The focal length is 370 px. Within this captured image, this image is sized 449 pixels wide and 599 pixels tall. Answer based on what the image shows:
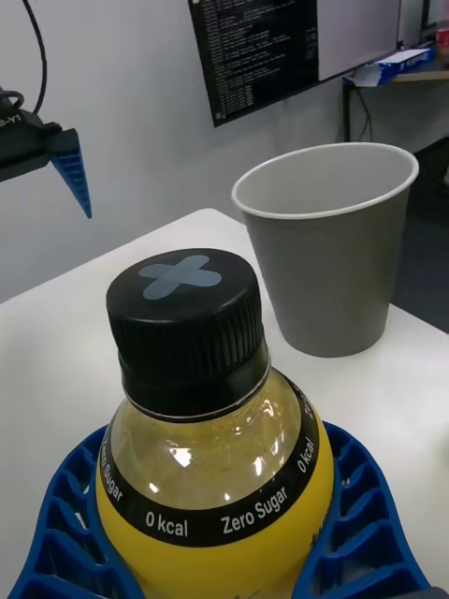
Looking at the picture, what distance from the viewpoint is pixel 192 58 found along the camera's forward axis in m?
1.632

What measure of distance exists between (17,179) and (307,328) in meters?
1.473

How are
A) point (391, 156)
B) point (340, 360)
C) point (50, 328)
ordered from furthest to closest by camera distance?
1. point (50, 328)
2. point (340, 360)
3. point (391, 156)

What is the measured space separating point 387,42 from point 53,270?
1.933 metres

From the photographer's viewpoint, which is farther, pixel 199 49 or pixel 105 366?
pixel 199 49

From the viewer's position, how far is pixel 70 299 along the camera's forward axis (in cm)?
80.3

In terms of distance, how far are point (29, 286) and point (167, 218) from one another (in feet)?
2.437

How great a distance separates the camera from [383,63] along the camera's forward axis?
1707 millimetres

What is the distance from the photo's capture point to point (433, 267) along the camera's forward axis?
172.1 cm

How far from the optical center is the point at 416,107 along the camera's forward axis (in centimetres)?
244.3

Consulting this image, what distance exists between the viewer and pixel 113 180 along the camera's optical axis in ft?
5.510

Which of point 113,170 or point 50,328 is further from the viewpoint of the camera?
point 113,170

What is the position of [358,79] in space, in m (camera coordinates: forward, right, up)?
(1.814, 0.689, 1.116)

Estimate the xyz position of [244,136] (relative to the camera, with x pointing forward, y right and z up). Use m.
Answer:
(1.929, 0.126, 0.876)

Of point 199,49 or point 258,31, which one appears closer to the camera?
point 199,49

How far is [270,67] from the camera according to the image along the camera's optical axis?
1.493 m

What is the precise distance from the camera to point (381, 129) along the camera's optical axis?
238.1 centimetres

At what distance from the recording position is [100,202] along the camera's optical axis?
1.692 m

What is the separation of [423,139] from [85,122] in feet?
7.728

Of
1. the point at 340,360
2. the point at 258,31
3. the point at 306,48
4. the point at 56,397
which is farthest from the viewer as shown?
the point at 306,48

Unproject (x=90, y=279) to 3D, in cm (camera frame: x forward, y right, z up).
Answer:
(85.7, -30.4, 5.4)

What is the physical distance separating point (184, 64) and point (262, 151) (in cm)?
60.3

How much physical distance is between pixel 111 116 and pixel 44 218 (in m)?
0.527
